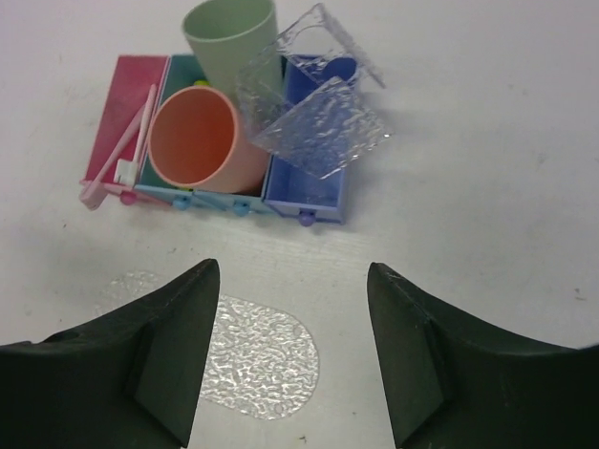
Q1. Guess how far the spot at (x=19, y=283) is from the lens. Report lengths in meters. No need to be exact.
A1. 0.51

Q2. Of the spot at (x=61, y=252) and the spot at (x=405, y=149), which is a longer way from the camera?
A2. spot at (x=61, y=252)

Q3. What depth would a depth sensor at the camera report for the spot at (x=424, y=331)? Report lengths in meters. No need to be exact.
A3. 0.08

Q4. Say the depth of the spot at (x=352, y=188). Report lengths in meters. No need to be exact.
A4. 0.43

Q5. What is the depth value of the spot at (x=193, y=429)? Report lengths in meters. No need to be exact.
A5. 0.42

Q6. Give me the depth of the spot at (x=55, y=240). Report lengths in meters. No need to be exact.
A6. 0.51

